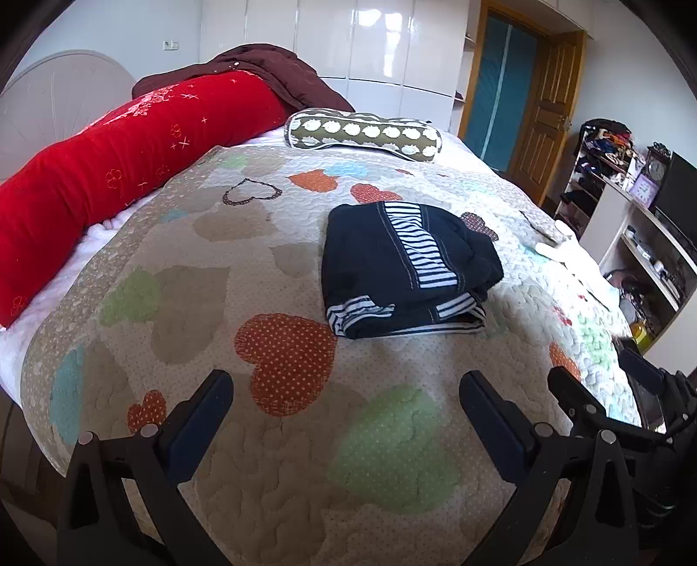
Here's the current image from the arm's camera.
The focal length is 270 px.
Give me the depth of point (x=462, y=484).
13.8 cm
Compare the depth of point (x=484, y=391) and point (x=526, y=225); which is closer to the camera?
point (x=484, y=391)
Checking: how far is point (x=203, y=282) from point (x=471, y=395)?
25.9 cm
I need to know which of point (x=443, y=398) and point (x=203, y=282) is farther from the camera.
point (x=203, y=282)
